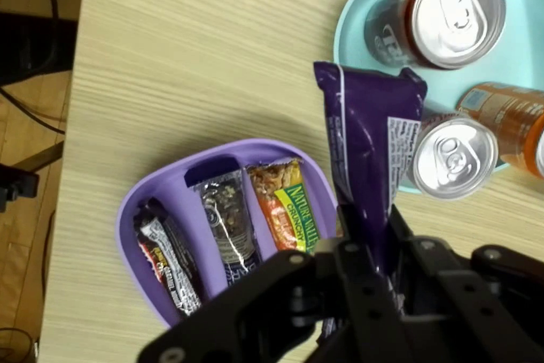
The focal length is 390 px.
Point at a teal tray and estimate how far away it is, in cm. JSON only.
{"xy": [534, 53], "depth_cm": 33.2}
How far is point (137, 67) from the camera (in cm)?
30.4
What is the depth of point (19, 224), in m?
1.086
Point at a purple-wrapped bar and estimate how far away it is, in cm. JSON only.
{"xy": [367, 144], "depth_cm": 14.1}
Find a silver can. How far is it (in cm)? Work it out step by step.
Position in the image: (453, 158)
Opposite edges: (448, 199), (462, 115)
Apparent span = sqrt((462 - 448)^2 + (199 - 115)^2) = 85 px
Actual span ≈ 5.5 cm
Depth = focal length * actual span / apparent span = 390 * 5.5 / 85 = 25.2 cm
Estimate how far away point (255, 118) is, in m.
0.328
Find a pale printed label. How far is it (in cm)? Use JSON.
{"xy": [402, 146], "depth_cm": 14.5}
